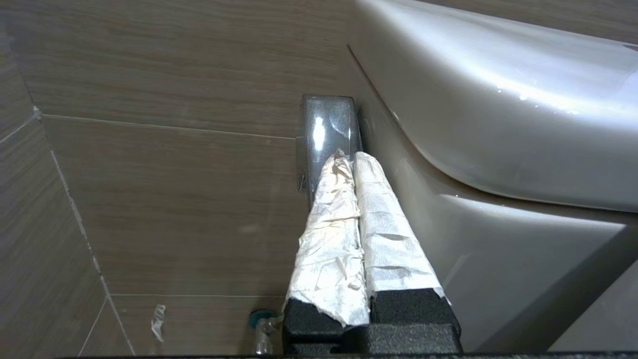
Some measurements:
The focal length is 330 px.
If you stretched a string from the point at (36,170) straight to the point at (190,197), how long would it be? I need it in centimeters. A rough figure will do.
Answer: 15
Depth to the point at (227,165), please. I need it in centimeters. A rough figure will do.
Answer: 38
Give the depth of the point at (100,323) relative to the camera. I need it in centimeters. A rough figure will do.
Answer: 50
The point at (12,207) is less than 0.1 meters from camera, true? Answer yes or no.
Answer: no
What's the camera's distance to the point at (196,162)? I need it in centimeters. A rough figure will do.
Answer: 38
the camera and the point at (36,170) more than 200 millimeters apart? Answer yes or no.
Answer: yes
